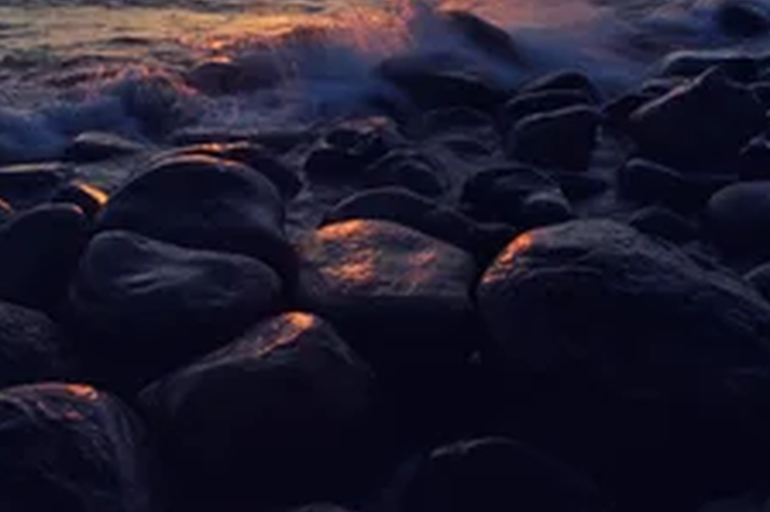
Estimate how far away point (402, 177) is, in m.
5.15
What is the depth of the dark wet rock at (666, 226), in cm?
450.0
